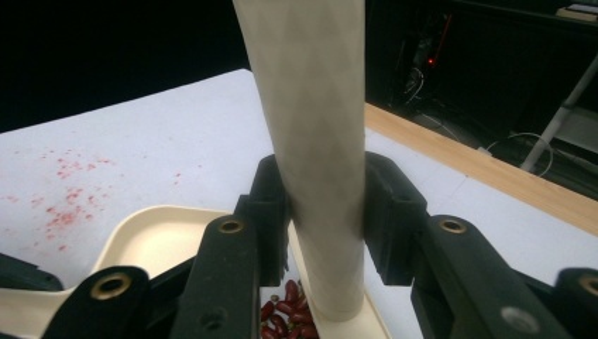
Input: Estimate how far from the lens the spot at (x=402, y=71) is. Use centimetres.
Output: Depth: 163.7 cm.
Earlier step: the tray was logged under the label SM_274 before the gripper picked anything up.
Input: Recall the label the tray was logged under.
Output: SM_274
Input: Which is more close to camera, the spot at (x=533, y=116) or the spot at (x=140, y=204)?
Output: That's the spot at (x=140, y=204).
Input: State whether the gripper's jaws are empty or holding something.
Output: The jaws are closed around a pale, tube-like object.
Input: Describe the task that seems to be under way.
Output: The gripper seems to be using a pale, handle-like object to scoop or move dark red beans.
Input: From where this photo was taken, how far away is the spot at pixel (x=310, y=141)? Use centimetres.
Output: That's 7.0 cm.
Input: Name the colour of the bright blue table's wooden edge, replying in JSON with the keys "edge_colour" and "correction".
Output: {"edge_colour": "light brown", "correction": "The table top is whitish, not bright blue."}
